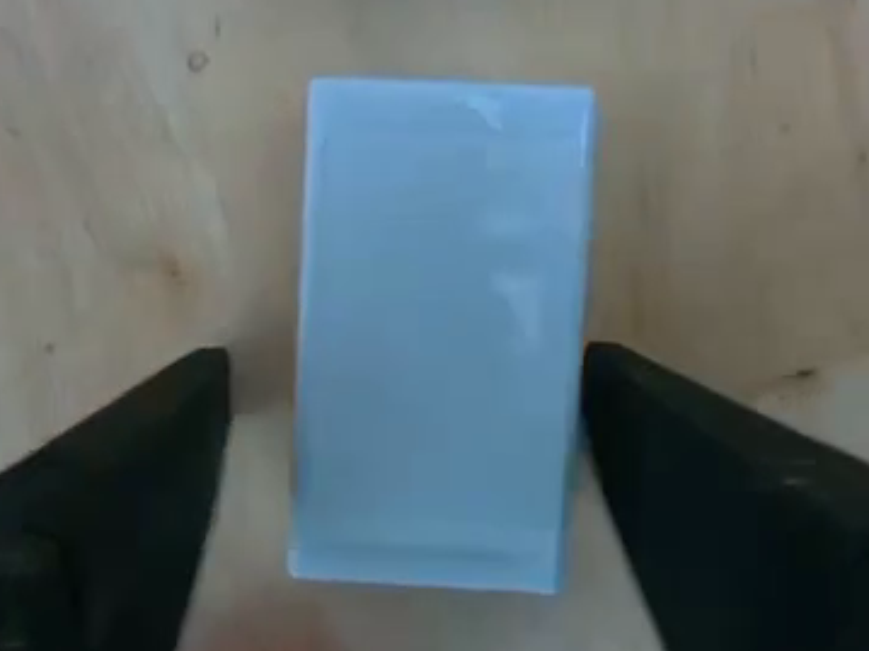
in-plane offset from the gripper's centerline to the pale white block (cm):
0.1 right / 1.7 up
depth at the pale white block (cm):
8.4
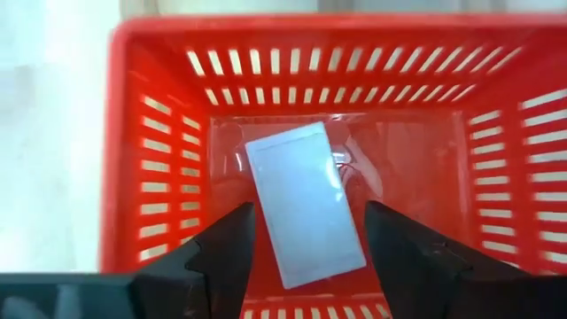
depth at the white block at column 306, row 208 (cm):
11.0
